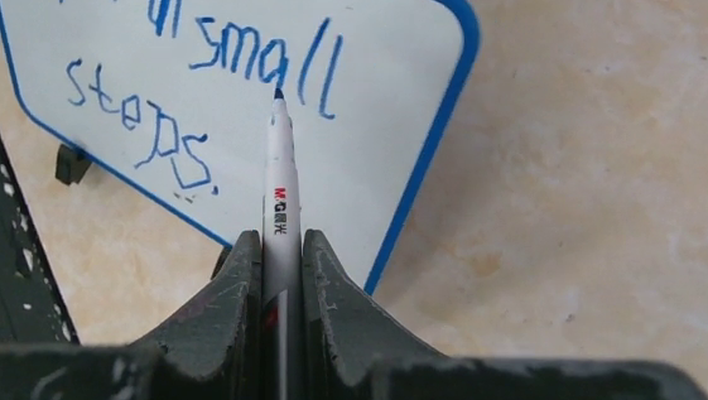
* **farther item, the spot at pixel <203, 357> vs the spot at pixel <526, 271>:** the spot at pixel <526, 271>
* **more distant of the spot at pixel <193, 250> / the spot at pixel <355, 11>:** the spot at pixel <193, 250>
* **camera depth of the spot at pixel <88, 35>:** 300 millimeters
* **the spot at pixel <49, 288> depth estimate:** 397 millimeters
* **the spot at pixel <120, 154> depth from viewpoint:** 355 millimeters
* **line length the spot at pixel <49, 288> to the spot at pixel <120, 154>:** 129 millimeters
